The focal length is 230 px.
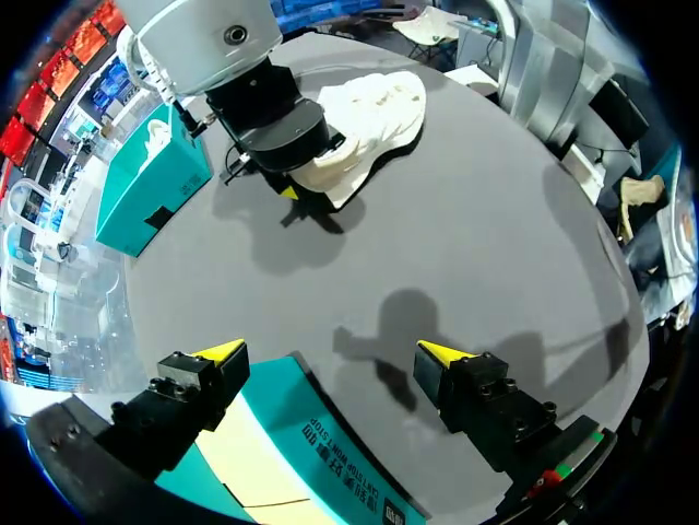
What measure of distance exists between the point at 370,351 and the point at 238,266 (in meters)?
0.236

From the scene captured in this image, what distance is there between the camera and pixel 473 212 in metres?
0.296

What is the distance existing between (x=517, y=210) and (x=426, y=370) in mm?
327

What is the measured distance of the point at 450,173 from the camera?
0.320 m

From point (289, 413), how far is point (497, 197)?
0.400 m

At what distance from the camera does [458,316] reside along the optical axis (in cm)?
26.3

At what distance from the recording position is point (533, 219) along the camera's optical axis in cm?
27.2

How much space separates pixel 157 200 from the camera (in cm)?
35.8

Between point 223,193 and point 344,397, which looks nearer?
point 344,397

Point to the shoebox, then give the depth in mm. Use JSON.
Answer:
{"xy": [327, 448], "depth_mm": 182}

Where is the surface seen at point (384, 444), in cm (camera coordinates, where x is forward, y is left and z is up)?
(23.1, -5.6, -24.0)

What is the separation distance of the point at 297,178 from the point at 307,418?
28.0 centimetres

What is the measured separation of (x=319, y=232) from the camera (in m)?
0.331

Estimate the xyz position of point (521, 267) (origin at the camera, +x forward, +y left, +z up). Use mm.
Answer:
(259, -258, -8)

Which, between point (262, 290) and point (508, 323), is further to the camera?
point (262, 290)

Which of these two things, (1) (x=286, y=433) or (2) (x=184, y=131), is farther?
(2) (x=184, y=131)

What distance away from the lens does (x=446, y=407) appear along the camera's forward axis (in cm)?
7.4

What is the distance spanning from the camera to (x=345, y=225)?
0.326 m
